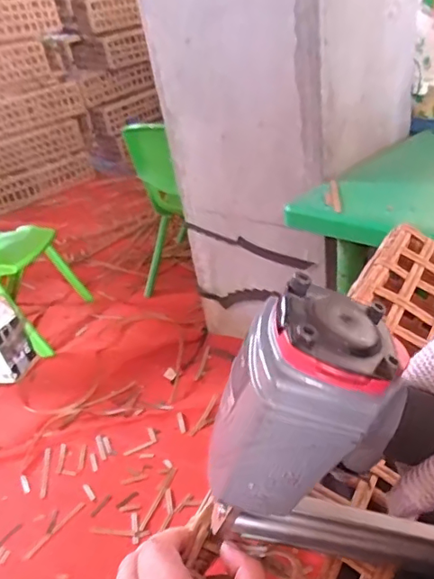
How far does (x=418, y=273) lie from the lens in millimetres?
522

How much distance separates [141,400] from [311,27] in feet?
3.158

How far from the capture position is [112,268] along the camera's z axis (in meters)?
2.303

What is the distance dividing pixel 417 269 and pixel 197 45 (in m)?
0.829

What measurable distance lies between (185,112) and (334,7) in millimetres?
415

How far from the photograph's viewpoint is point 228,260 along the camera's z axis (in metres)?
1.488

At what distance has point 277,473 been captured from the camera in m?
0.217

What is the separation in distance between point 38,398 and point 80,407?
0.439 feet

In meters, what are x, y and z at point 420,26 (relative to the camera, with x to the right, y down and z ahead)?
(0.466, -0.553, 1.338)

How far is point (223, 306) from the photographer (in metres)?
1.584

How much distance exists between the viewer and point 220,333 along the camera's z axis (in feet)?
5.434

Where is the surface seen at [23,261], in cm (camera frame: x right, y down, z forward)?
(-56.9, -4.7, 176.0)

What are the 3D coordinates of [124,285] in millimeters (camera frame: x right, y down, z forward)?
(-341, 22, 2151)

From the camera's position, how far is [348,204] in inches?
40.25

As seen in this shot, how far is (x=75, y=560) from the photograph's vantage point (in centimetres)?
102.9

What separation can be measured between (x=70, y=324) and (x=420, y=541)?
1.788 m

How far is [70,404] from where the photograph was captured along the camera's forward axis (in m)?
1.540
